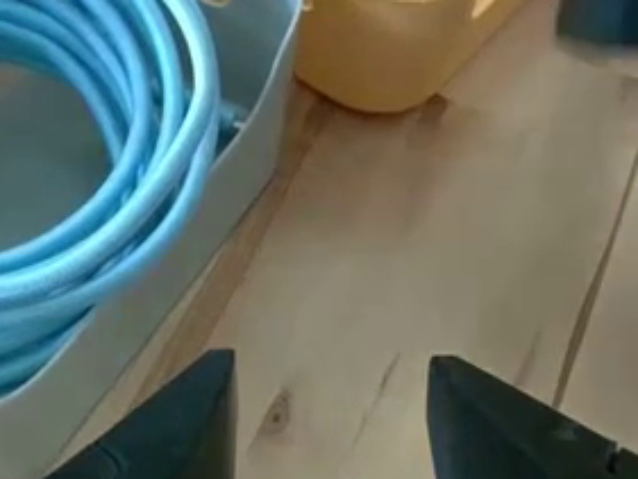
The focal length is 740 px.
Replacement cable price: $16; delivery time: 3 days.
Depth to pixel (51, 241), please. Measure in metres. Around 0.199 m
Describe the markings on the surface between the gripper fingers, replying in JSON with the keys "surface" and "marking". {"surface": "light wood", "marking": "dark knot and streaks"}
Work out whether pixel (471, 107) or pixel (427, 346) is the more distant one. Pixel (471, 107)
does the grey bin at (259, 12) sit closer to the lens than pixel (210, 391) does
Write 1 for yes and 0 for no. 0
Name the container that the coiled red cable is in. The cable is blue; it's in a grey bin.
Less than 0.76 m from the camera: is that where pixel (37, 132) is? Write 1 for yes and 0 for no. 1
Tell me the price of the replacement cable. The replacement cable costs $16.
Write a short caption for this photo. Gripper above a wooden surface with bins
